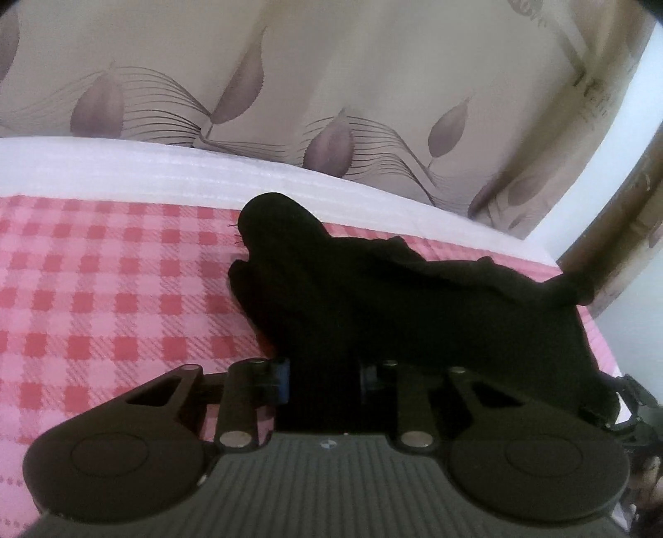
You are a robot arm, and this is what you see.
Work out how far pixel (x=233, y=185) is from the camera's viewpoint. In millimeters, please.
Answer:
229 millimeters from the camera.
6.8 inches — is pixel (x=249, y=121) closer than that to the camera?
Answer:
no
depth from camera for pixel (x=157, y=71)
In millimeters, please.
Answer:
Approximately 173 millimeters.
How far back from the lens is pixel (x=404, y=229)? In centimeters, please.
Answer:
Approximately 31.5 centimeters.
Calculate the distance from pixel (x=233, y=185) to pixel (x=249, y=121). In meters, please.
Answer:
I get 0.063 meters.
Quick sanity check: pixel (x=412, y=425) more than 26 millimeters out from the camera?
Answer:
yes
